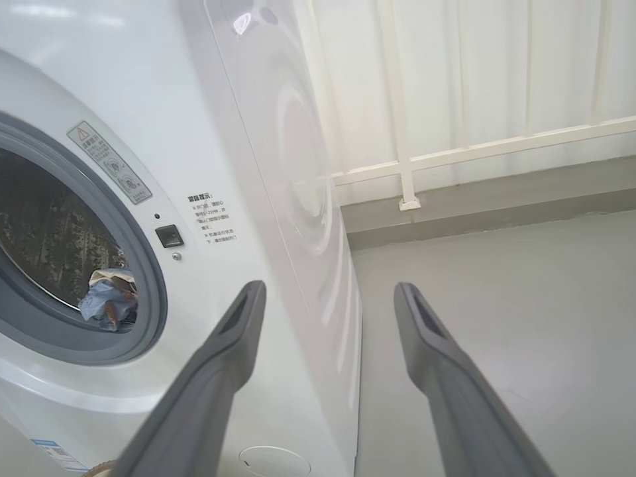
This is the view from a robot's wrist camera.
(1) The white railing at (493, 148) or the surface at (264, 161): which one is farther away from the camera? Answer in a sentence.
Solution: The farther one is the white railing at (493, 148).
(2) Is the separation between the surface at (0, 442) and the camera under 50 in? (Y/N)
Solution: Y.
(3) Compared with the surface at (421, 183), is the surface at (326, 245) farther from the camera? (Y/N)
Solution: N.
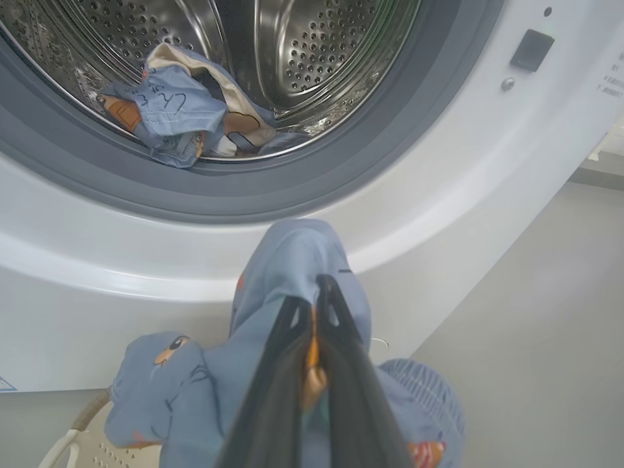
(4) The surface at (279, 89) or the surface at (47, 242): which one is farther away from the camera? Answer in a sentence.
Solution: The farther one is the surface at (279, 89).
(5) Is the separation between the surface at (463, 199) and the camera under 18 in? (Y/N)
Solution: Y.
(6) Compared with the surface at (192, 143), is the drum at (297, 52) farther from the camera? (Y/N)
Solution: Y.
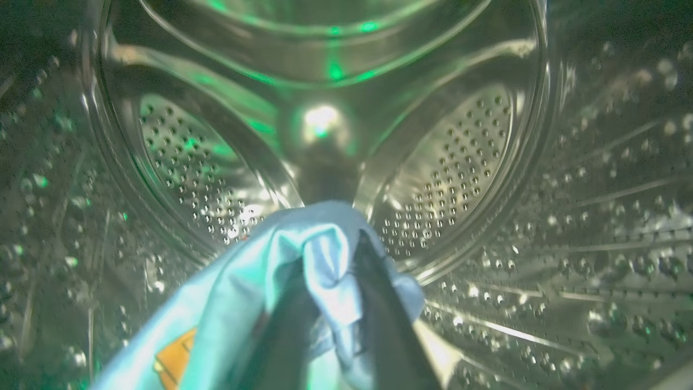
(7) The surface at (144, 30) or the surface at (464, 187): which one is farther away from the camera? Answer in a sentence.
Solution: The farther one is the surface at (464, 187).
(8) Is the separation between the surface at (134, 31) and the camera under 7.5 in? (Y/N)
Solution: N.
